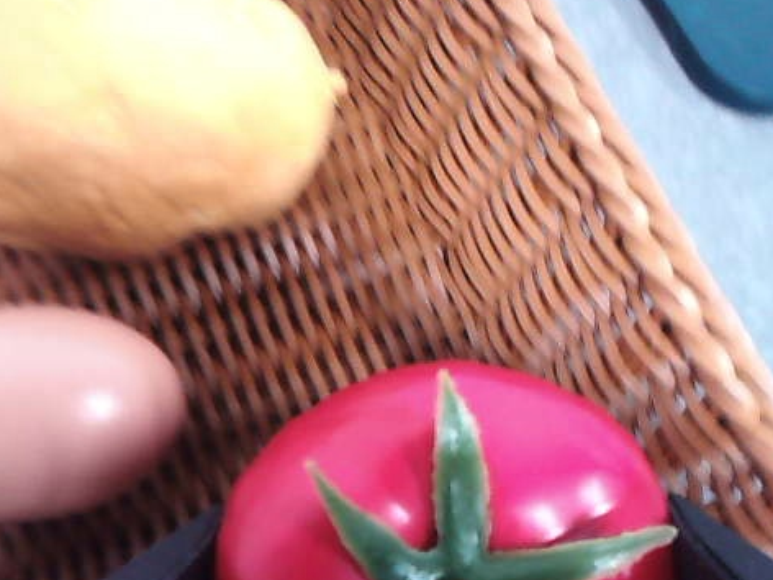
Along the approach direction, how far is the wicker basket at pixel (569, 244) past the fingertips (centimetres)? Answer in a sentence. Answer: Projected onto the approach axis, the distance from the fingertips to the wicker basket at pixel (569, 244) comes to 5.5 cm.
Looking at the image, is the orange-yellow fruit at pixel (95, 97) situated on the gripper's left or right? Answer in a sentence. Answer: Relative to the end effector, the orange-yellow fruit at pixel (95, 97) falls on the left.
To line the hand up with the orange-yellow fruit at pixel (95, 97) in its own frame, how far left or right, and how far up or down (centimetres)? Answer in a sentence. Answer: In the gripper's own frame, pointing the fingers straight at the orange-yellow fruit at pixel (95, 97) calls for a shift of 6.8 cm to the left and 6.5 cm up.
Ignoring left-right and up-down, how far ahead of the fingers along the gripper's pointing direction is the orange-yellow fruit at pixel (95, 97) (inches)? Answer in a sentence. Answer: Along where the gripper points, the separation between its tips and the orange-yellow fruit at pixel (95, 97) is 1.8 in.
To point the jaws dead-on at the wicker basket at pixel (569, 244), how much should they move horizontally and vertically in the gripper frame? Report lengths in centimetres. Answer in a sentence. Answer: The in-plane displacement from the gripper axis to the wicker basket at pixel (569, 244) amounts to 2.5 cm to the right and 3.4 cm up.
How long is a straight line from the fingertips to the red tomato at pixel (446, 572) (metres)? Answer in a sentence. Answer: Distance from the claw tips to the red tomato at pixel (446, 572) is estimated at 0.018 m.
